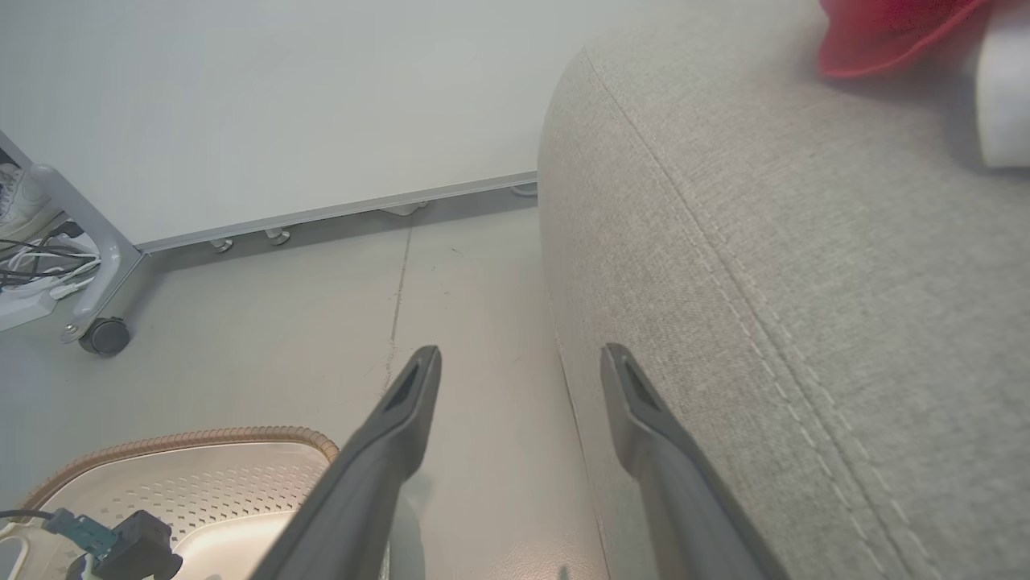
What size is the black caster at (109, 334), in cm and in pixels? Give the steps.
Actual span ≈ 6.4 cm
Edge pixels: (93, 353), (121, 320)
Apparent span = √((121 − 93)² + (353 − 320)²) = 43 px
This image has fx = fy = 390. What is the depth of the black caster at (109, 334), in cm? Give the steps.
Distance from the camera = focal length × actual span ÷ apparent span = 390 × 6.4 ÷ 43 = 58.0 cm
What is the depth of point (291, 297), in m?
0.669
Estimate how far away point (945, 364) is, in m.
0.085
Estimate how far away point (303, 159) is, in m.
0.614
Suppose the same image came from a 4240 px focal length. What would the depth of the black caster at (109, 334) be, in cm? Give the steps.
Distance from the camera = focal length × actual span ÷ apparent span = 4240 × 6.4 ÷ 43 = 631.1 cm
